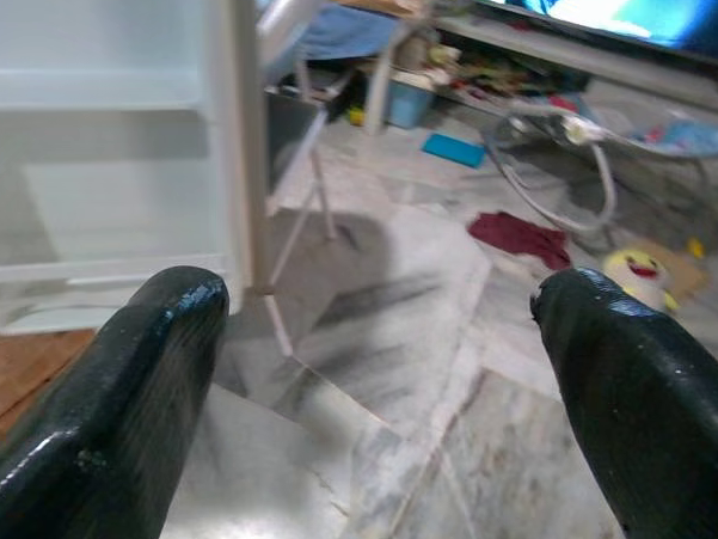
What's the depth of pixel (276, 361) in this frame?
40.4 in.
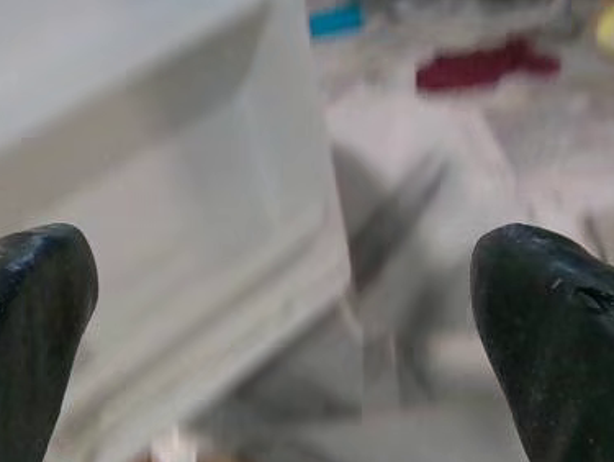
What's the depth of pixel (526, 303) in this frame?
3.5 in.
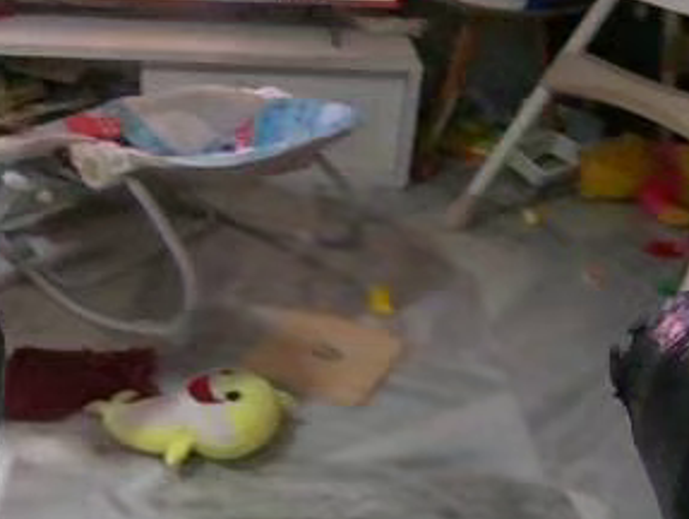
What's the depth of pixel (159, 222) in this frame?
55.5 in.
